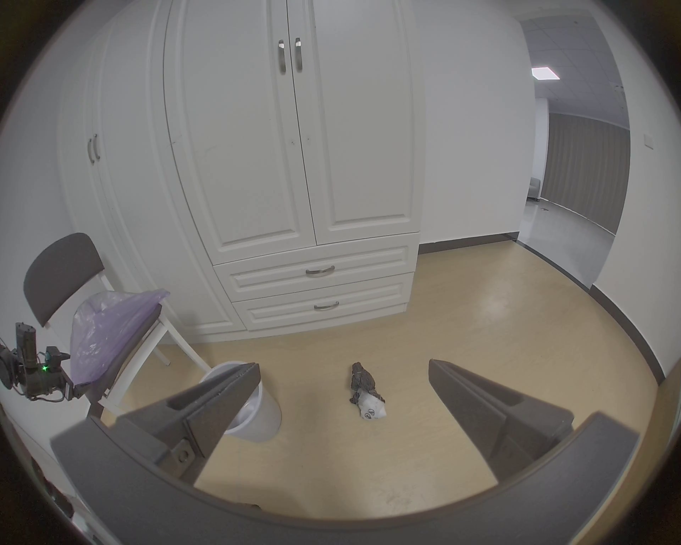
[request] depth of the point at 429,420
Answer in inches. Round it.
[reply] Somewhere near 19 in.
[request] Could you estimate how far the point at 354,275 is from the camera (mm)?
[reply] 729 mm from the camera.
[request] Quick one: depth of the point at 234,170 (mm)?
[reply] Estimated at 453 mm.
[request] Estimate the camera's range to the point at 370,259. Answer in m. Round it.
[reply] Depth: 0.70 m.
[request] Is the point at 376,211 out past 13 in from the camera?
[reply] Yes
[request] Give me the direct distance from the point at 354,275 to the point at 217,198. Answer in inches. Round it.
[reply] My estimate is 22 in.
